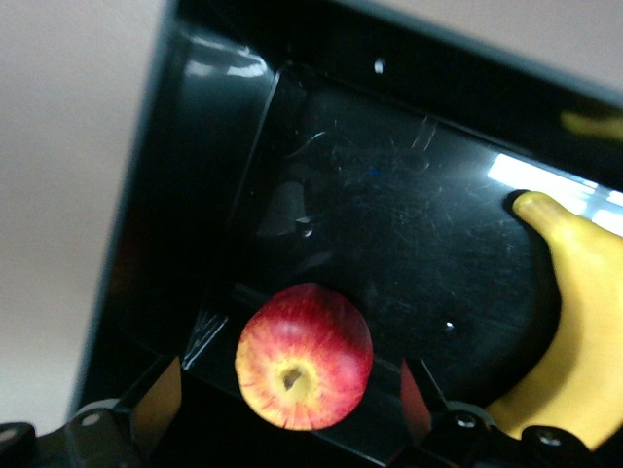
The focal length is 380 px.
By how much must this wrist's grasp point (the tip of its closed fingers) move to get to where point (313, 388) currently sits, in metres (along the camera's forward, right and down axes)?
(0.003, 0.010, 0.004)

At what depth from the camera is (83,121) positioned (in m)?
0.243

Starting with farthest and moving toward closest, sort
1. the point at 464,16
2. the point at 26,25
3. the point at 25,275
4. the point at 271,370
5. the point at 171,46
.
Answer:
the point at 25,275
the point at 26,25
the point at 464,16
the point at 271,370
the point at 171,46

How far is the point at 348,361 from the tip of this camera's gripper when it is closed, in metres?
0.027

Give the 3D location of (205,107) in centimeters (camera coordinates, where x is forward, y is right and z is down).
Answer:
(16.2, -4.7, -5.6)

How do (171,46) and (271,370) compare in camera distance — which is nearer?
(171,46)

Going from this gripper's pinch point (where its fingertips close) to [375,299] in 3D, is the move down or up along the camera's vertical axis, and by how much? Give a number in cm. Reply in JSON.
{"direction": "up", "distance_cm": 2.5}

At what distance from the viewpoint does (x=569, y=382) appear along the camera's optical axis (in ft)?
0.614

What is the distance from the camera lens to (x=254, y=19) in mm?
154

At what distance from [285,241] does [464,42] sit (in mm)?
150

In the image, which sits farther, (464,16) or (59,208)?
(59,208)

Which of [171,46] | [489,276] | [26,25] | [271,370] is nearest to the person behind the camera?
[171,46]

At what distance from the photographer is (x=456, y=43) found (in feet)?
0.370

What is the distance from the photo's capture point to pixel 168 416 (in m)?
0.140

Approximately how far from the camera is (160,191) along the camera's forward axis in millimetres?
156

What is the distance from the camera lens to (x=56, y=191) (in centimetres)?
25.7

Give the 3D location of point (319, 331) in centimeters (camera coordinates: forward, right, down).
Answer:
(17.2, 0.2, 4.2)

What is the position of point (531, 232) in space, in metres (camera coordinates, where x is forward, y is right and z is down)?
(0.207, 0.120, -0.003)

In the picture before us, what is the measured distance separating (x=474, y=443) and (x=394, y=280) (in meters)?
0.133

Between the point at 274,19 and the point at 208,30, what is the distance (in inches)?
1.25

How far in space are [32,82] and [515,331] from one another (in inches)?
13.40

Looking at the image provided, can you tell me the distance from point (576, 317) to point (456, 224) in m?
0.075

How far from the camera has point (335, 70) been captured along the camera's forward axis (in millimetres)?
197

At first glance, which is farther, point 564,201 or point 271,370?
point 564,201

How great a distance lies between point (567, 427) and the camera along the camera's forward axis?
18.5cm

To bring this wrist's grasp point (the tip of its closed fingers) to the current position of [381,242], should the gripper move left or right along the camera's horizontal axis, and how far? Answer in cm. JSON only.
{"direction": "right", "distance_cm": 5.0}

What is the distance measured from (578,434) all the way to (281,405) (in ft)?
0.481
